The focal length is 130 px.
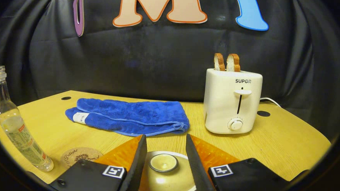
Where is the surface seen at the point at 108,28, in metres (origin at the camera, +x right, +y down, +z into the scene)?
(-0.267, -0.320, 0.407)

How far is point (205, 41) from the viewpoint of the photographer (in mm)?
408

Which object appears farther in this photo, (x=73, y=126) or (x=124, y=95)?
(x=124, y=95)

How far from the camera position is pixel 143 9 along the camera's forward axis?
36.4 cm

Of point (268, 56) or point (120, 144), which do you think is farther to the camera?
point (268, 56)

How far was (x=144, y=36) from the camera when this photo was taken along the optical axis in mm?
419

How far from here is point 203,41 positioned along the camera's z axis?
40.9cm

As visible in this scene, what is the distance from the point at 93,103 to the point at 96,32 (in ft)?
1.20

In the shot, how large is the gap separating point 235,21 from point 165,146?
21.31 inches

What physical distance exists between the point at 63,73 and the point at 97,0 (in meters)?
0.52

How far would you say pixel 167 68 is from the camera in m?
0.47

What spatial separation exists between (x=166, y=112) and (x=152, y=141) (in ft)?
0.43

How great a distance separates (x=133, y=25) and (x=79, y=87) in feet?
1.61

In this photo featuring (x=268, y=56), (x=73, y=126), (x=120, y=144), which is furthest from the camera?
(x=268, y=56)

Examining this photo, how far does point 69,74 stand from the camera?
0.53 metres

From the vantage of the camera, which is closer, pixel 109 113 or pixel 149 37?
pixel 109 113

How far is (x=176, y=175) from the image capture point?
101 millimetres

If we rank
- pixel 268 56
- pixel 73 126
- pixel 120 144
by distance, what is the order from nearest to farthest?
pixel 120 144 → pixel 73 126 → pixel 268 56

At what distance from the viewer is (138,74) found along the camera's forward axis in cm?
49.5

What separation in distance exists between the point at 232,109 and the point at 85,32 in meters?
0.69

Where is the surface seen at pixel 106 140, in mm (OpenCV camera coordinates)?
(-148, 125, 245)

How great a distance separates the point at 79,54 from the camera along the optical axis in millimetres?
467

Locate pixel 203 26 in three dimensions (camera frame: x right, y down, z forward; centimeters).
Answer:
(13.1, -29.3, 38.4)
